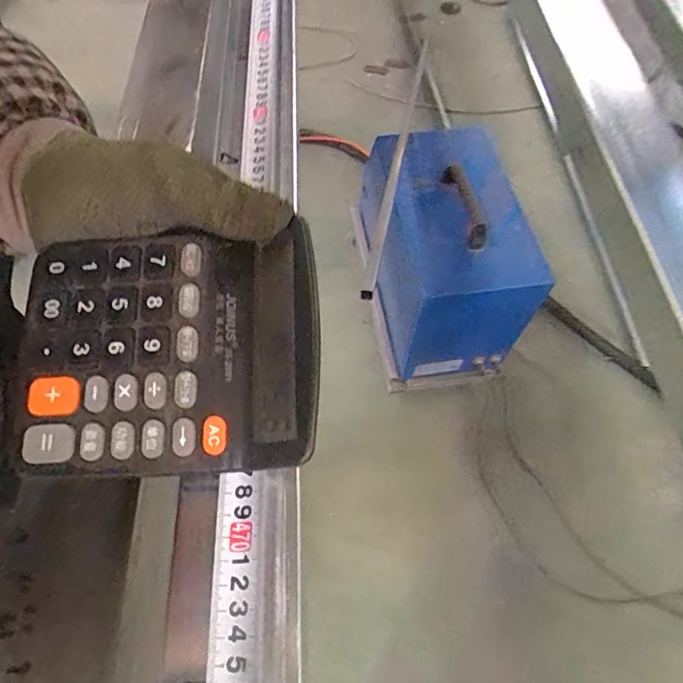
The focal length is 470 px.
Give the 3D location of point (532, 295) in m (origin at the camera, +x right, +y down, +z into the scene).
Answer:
(0.344, -0.082, 0.856)

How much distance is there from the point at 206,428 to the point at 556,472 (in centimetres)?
109.5

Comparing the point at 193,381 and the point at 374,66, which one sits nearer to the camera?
the point at 193,381

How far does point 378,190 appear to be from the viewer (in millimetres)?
1164

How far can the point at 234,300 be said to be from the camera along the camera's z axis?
227 millimetres

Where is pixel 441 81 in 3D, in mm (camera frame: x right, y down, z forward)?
(455, -1181, 2158)

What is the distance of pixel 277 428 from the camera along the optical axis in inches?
8.11

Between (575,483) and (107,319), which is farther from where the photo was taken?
(575,483)

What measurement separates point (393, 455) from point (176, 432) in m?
0.97

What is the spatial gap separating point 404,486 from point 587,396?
511 mm

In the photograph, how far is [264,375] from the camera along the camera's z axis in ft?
0.70

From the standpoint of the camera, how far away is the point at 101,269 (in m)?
0.24

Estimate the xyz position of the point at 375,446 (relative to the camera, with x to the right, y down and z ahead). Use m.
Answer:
(0.082, 0.251, 1.139)

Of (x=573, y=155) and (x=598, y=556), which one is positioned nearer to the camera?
(x=598, y=556)

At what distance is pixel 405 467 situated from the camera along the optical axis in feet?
3.68

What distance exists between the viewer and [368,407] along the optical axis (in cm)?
115.0

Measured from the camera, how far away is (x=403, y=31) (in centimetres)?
178.4

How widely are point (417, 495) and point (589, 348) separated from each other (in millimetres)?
597

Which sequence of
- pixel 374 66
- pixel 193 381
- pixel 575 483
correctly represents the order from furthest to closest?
pixel 374 66 → pixel 575 483 → pixel 193 381

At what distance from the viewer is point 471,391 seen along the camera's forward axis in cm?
117.9

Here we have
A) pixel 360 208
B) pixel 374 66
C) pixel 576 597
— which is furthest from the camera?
pixel 374 66

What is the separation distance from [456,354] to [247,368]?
0.88 metres

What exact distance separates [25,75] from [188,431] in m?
0.19
